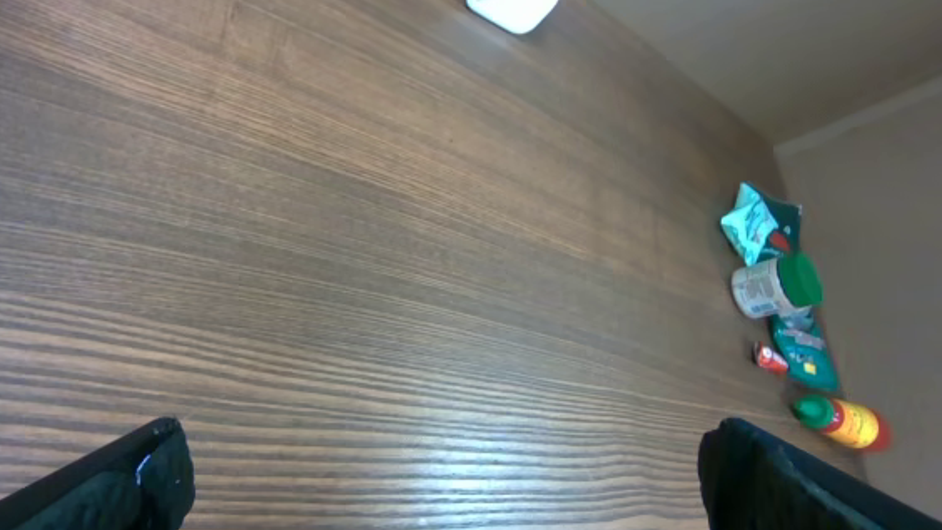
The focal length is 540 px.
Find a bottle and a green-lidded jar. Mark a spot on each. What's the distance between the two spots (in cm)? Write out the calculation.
Bottle: pixel (840, 425), depth ≈ 65.9 cm
Green-lidded jar: pixel (779, 285), depth ≈ 65.2 cm
Difference across the image ≈ 19.1 cm
Depth difference = 65.9 − 65.2 = 0.7 cm
Distance = √(difference across the image² + depth difference²) = √(19.1² + 0.7²) = 19.1 cm
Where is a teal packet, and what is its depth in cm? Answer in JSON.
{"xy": [755, 219], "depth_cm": 75.1}
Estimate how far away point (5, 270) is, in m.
0.238
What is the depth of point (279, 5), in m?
0.381
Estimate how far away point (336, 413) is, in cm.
31.3
